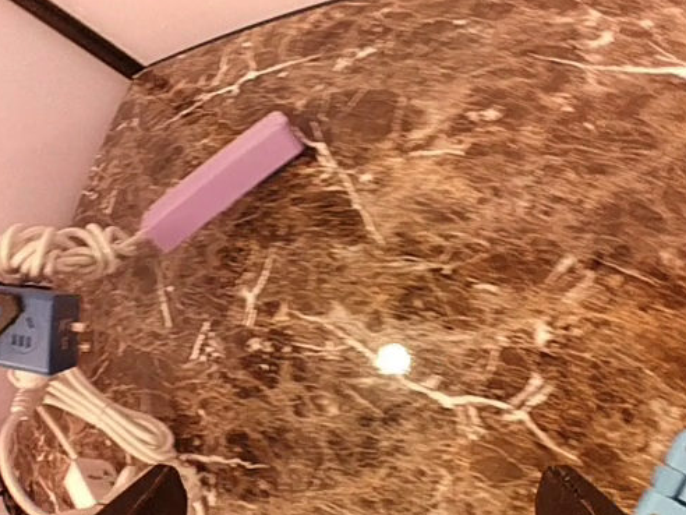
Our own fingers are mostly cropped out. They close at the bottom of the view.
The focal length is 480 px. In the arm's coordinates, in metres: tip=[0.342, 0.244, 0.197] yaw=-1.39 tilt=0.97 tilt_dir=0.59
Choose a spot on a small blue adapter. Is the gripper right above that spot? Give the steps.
Small blue adapter: at (41, 344)
Spot straight below the gripper: (528, 460)
Error right in the picture ≈ -0.280 m
Error up in the picture ≈ 0.066 m
Picture right, in the arm's axes = (cos(yaw), sin(yaw)) = (cos(-1.39), sin(-1.39)) = (0.180, -0.984)
Picture up, in the arm's axes = (-sin(yaw), cos(yaw)) = (0.984, 0.180)
Move = error right × picture right + error up × picture up = -0.280 × (0.180, -0.984) + 0.066 × (0.984, 0.180) = (0.015, 0.287) m
Target = tip + move = (0.342, 0.244) + (0.015, 0.287) = (0.357, 0.531) m
Length of the move = √(0.015² + 0.287²) = 0.287 m
Lined up (within 0.02 m)? 0.287 ≥ 0.02, so no
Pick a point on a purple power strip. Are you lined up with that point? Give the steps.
Purple power strip: at (267, 145)
Spot straight below the gripper: (528, 460)
Error right in the picture ≈ -0.177 m
Error up in the picture ≈ 0.254 m
Picture right, in the arm's axes = (cos(yaw), sin(yaw)) = (cos(-1.39), sin(-1.39)) = (0.180, -0.984)
Picture up, in the arm's axes = (-sin(yaw), cos(yaw)) = (0.984, 0.180)
Move = error right × picture right + error up × picture up = -0.177 × (0.180, -0.984) + 0.254 × (0.984, 0.180) = (0.218, 0.220) m
Target = tip + move = (0.342, 0.244) + (0.218, 0.220) = (0.560, 0.464) m
Length of the move = √(0.218² + 0.220²) = 0.310 m
Lined up (within 0.02 m)? 0.310 ≥ 0.02, so no
